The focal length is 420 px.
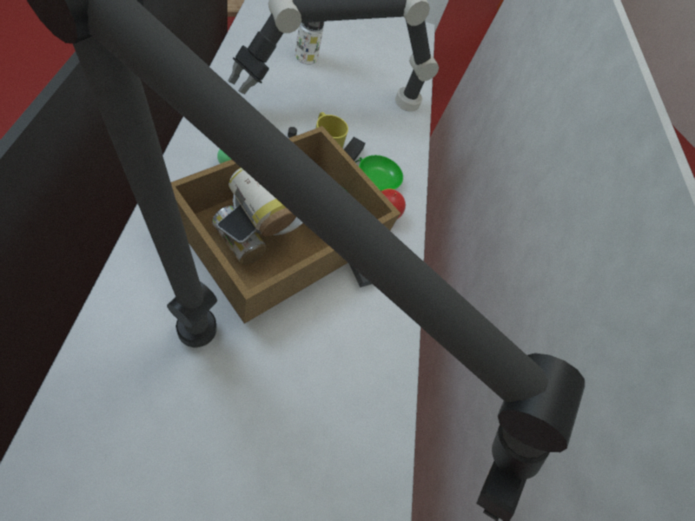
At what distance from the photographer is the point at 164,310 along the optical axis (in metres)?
0.838

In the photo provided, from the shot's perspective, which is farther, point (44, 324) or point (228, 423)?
point (44, 324)

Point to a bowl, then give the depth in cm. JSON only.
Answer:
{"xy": [382, 171], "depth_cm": 116.9}

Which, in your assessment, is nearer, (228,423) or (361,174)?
(228,423)

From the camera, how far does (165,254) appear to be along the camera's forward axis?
570 millimetres

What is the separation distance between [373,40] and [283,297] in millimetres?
1065

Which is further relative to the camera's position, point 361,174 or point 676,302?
point 361,174

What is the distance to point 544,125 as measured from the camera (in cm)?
104.6

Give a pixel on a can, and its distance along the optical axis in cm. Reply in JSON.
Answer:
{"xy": [307, 45], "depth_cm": 127.2}

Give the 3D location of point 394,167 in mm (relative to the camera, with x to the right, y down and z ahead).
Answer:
(131, -258, 1165)

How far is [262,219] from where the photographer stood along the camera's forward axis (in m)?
0.824

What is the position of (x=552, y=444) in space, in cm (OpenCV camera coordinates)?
(17.0, 15.2, 34.8)

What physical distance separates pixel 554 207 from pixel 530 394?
685 mm

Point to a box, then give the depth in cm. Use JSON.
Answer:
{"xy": [354, 148], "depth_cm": 115.8}

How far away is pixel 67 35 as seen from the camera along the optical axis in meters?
0.317

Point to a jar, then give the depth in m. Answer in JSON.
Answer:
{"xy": [260, 204], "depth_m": 0.821}

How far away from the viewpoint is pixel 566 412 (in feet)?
1.117

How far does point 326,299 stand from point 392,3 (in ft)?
2.394

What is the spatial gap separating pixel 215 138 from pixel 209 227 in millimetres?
665

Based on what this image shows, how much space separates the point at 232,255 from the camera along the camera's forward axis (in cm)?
93.1

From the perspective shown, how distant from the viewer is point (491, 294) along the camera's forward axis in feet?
3.612
